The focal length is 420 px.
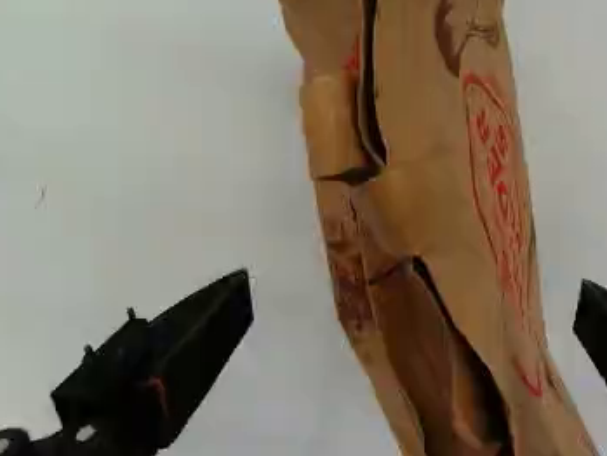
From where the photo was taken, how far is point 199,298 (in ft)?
0.570

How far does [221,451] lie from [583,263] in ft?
1.431

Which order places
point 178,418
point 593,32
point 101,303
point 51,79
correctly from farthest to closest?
point 101,303 > point 51,79 > point 593,32 > point 178,418

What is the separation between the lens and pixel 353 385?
1.503 ft

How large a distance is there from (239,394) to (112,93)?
0.319m

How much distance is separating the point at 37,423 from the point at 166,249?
0.763ft

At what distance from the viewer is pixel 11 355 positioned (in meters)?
0.499

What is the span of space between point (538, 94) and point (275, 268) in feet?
1.032

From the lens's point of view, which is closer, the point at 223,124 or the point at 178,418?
the point at 178,418

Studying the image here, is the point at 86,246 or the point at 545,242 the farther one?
the point at 86,246

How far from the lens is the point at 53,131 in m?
0.440

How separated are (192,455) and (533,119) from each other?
0.501 meters

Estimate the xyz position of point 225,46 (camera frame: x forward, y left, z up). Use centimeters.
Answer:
(39.7, 6.9, 16.6)

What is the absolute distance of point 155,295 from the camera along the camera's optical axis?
0.464m

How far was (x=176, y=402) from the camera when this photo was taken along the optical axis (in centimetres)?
14.5

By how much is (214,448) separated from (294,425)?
3.43 inches

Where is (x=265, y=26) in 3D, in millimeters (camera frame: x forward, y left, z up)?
(387, 34, 184)

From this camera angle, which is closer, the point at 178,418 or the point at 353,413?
the point at 178,418

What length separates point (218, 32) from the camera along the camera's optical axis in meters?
0.395

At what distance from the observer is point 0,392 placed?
1.676 ft

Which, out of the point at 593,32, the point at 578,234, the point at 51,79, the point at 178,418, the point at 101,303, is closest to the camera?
the point at 178,418

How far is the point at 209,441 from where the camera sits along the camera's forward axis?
0.495m

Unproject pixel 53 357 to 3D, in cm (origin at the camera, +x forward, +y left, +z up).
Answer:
(49.4, 24.0, -12.6)
